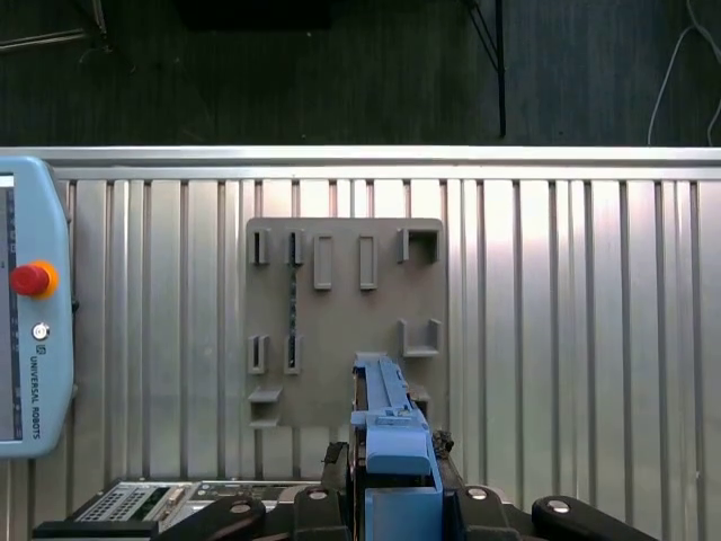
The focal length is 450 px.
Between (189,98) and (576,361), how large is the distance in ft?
4.058

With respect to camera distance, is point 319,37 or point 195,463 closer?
point 195,463

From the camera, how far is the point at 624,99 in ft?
4.334

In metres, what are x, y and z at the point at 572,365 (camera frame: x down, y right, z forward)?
(0.096, 0.231, 0.480)

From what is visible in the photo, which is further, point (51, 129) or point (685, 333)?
point (51, 129)

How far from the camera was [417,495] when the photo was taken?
11.9 cm

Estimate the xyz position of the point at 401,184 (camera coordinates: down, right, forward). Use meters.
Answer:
(-0.099, 0.046, 0.478)

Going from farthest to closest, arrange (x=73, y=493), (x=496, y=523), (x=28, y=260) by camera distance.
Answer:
1. (x=73, y=493)
2. (x=28, y=260)
3. (x=496, y=523)

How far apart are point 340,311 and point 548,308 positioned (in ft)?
0.733

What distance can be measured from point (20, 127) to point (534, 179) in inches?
56.62

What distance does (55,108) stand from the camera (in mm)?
1272

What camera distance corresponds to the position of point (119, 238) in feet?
1.536

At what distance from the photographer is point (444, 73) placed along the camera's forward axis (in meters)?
1.299

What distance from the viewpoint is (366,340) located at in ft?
1.527

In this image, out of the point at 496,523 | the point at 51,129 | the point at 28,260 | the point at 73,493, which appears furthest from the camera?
the point at 51,129

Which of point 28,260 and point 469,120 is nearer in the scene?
point 28,260

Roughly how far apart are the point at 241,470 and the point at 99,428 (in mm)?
155

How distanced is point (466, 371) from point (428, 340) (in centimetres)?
6.1

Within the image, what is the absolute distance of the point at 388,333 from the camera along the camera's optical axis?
46.6 cm

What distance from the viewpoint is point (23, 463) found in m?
0.463

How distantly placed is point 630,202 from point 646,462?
0.284 m

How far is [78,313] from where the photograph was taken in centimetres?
46.6

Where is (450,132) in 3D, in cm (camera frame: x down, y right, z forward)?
(-42.0, 26.5, 129.6)
